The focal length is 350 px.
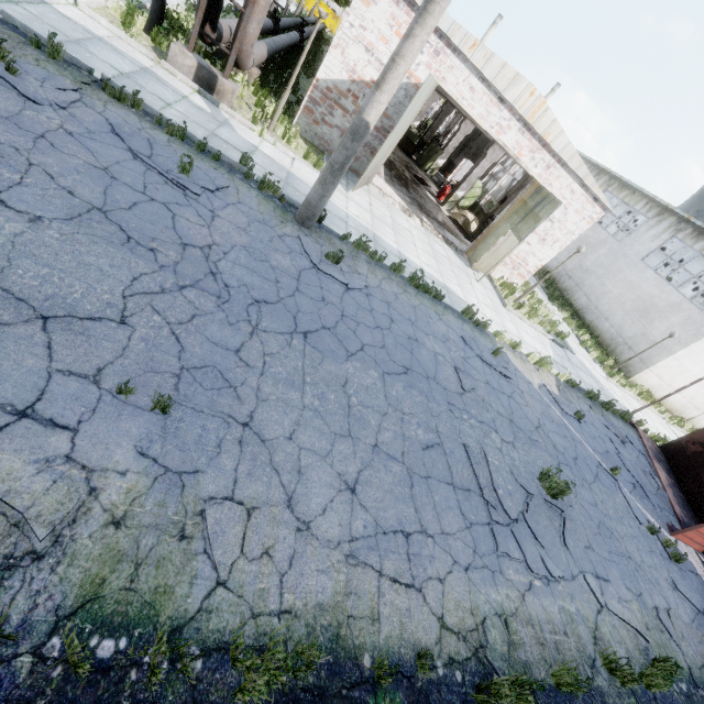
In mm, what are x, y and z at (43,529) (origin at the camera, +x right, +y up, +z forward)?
(-2263, -1303, 2582)

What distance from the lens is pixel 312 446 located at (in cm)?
459

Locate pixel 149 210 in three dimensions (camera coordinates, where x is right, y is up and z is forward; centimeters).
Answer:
(-320, 223, 555)

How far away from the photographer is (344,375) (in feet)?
19.2

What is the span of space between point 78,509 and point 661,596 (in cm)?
1074

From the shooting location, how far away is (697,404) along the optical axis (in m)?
22.4

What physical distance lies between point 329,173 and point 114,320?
542cm

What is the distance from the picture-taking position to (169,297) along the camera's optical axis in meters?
4.72

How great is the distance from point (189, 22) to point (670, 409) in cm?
3203

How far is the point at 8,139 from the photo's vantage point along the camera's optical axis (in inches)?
188

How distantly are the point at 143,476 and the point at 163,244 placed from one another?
353cm

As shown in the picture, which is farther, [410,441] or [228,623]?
[410,441]

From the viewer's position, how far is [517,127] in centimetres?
1289

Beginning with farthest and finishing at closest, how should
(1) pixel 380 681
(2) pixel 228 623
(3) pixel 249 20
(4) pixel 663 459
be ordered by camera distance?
(4) pixel 663 459
(3) pixel 249 20
(1) pixel 380 681
(2) pixel 228 623

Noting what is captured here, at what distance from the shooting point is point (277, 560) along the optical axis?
346cm

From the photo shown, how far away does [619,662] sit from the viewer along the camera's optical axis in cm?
548

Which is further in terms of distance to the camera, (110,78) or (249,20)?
(249,20)

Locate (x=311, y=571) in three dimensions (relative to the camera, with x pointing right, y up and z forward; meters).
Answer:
(-0.41, -2.23, 3.58)

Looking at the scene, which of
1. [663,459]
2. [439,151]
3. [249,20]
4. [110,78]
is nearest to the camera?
[110,78]

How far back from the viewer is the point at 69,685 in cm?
228

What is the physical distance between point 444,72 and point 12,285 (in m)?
13.6

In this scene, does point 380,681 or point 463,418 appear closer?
point 380,681

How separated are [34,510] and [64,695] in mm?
1202
